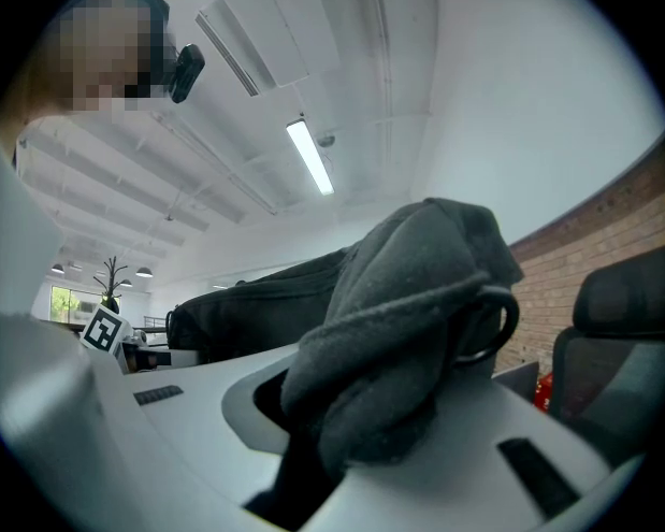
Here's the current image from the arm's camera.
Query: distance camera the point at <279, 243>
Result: 3.22 meters
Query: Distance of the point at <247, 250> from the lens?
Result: 3.40 meters
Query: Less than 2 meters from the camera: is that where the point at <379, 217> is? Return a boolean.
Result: false
